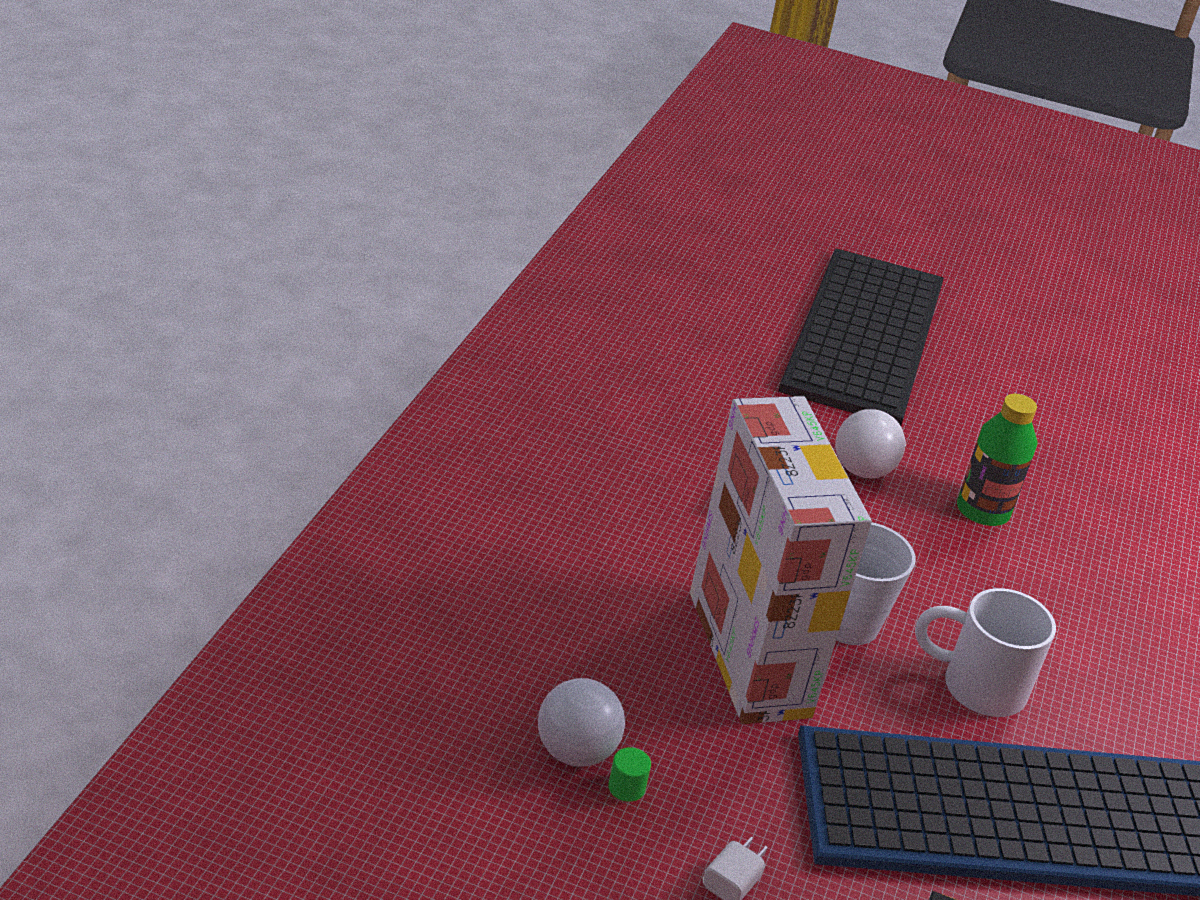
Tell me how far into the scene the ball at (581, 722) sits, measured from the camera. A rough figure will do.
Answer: That's 1.2 m.
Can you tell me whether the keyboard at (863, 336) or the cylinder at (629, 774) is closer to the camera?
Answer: the cylinder
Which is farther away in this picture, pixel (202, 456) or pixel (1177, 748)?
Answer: Farther: pixel (202, 456)
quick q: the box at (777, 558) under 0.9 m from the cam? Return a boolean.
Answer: False
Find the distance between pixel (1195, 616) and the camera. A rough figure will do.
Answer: Approximately 1.5 m.
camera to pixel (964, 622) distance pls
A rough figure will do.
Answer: It's roughly 1.4 m from the lens.
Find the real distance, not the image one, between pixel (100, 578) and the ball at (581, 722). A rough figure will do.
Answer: Looks like 1.3 m.
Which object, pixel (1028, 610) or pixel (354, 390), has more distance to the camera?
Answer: I'd go with pixel (354, 390).
